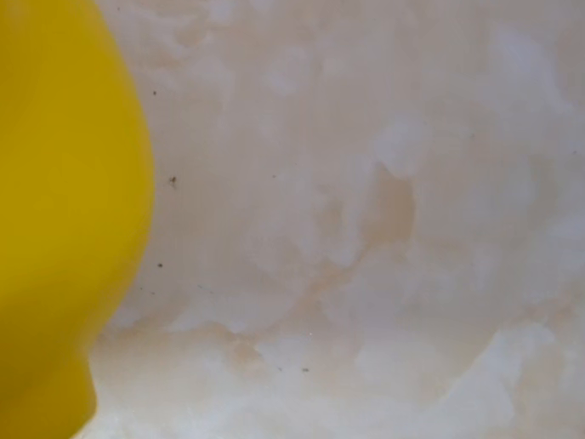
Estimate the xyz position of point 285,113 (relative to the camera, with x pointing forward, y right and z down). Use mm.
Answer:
(165, -3, -27)

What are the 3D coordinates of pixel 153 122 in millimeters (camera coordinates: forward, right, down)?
(151, -37, -25)

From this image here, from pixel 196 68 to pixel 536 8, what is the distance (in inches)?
3.74

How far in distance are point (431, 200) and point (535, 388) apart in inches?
2.25

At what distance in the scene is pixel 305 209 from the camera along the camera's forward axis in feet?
0.55

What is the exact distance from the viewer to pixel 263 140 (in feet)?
0.54

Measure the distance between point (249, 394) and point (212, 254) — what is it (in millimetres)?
37

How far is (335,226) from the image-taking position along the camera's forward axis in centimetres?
17.2

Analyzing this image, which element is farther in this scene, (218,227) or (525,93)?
(525,93)

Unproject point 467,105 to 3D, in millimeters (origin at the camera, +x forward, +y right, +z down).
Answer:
(184, 43, -29)

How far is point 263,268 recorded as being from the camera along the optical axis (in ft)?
0.54

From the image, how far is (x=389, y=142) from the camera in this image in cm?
17.7

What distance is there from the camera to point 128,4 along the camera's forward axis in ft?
0.48

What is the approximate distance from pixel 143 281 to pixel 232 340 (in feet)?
0.10

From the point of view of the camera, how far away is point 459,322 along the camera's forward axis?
0.610ft

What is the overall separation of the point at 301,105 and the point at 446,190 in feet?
0.15

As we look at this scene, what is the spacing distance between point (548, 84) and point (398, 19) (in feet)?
0.15

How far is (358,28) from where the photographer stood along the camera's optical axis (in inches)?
6.77

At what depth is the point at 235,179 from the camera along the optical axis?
16.1cm
